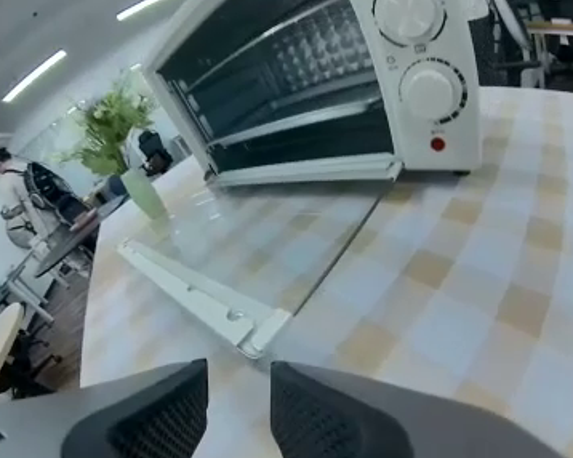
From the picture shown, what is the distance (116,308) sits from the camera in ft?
0.974

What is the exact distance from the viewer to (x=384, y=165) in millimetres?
249

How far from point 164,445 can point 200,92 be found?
490 mm

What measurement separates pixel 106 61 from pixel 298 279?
6523 mm

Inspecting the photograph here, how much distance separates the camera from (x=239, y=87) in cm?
46.4

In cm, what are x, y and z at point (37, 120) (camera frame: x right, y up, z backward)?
(-533.1, 255.5, -342.2)

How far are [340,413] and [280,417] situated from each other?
0.041 m

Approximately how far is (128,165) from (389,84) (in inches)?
20.36

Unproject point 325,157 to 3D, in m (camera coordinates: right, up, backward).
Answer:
(0.051, 0.089, -0.305)

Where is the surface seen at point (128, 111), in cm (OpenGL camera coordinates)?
(-29.2, 23.3, -37.9)

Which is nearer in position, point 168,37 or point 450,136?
point 450,136

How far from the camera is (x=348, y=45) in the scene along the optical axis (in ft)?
1.296

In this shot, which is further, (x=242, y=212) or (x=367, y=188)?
(x=242, y=212)

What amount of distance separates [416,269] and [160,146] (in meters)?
6.033

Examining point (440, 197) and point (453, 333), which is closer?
point (453, 333)

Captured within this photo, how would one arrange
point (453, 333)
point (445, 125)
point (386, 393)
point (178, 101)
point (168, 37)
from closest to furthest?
point (386, 393) < point (453, 333) < point (445, 125) < point (168, 37) < point (178, 101)

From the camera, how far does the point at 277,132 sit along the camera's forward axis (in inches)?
13.71

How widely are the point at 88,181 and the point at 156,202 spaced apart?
5.743 m

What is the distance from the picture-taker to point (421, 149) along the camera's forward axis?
0.710 ft

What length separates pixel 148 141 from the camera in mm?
4839

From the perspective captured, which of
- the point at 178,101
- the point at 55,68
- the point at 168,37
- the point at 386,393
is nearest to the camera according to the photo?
the point at 386,393

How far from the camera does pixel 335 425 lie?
0.065 metres

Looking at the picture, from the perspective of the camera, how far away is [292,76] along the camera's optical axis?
1.639 ft
